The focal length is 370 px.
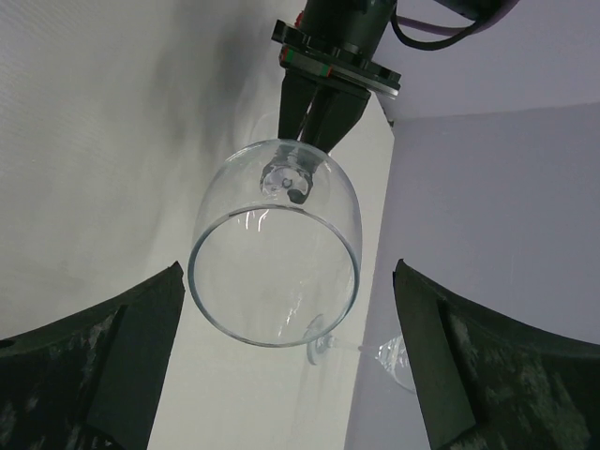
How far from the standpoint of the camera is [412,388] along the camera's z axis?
1.387 ft

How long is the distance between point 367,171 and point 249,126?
0.342m

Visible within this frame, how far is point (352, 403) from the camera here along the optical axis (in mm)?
666

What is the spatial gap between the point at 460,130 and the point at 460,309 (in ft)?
2.472

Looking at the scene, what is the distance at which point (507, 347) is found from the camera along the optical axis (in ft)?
0.224

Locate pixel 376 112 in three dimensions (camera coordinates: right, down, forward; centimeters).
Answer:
(13.6, -21.2, 67.8)

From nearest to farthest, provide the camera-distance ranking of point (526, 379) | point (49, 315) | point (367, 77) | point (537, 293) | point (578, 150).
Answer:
point (526, 379) < point (49, 315) < point (367, 77) < point (537, 293) < point (578, 150)

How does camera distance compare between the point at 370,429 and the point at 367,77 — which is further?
the point at 370,429

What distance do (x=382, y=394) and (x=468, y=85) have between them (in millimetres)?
584

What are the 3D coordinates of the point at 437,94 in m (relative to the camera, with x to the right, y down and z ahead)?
(0.263, -0.259, 0.713)

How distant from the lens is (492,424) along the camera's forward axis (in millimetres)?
72

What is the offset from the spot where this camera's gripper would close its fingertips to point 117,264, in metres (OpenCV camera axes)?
(-0.114, 0.005, 0.089)

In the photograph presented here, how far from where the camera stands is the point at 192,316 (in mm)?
301

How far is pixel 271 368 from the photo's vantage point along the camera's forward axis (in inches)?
16.20

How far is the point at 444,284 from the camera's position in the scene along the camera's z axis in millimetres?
667

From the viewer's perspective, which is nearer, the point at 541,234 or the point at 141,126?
the point at 141,126

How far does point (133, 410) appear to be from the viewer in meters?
0.105

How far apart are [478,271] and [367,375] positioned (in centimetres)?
27.5

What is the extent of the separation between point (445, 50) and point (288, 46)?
0.492 metres

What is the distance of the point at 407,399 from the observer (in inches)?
24.88

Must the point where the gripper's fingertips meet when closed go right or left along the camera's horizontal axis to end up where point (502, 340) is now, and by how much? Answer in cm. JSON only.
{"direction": "right", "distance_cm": 4.6}

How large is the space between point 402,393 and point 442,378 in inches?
24.05

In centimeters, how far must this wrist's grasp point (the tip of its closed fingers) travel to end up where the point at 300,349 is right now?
34.8

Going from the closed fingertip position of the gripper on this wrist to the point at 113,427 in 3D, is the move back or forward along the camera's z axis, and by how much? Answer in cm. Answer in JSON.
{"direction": "back", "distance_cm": 5.5}

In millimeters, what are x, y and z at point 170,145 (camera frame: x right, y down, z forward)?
(-98, -60, 270)

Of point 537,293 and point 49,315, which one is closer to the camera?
point 49,315

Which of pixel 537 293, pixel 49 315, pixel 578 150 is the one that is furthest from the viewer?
pixel 578 150
